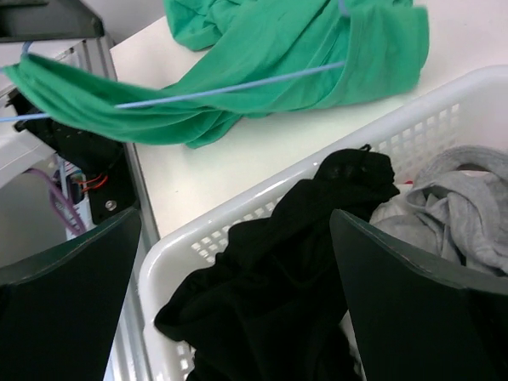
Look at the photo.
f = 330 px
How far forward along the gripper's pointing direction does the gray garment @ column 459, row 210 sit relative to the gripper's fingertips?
~3 cm
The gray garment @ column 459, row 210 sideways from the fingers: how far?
14 cm right
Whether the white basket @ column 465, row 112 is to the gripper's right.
yes
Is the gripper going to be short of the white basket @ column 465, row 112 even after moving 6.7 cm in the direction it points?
yes
